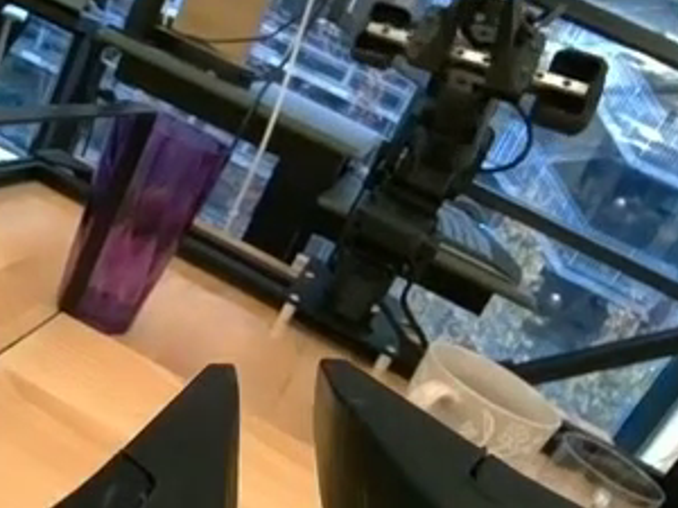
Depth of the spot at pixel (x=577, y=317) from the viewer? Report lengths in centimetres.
Approximately 301 centimetres.
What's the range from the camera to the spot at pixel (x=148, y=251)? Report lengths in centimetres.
Roughly 51 centimetres.
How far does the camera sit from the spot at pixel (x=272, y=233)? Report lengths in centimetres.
The camera is 103 centimetres from the spot at pixel (x=272, y=233).
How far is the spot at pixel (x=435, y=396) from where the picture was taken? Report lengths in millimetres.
It's roughly 509 millimetres from the lens.
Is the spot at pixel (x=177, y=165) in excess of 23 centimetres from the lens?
Yes
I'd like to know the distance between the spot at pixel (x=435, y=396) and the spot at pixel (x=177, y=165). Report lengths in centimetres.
roughly 23 centimetres
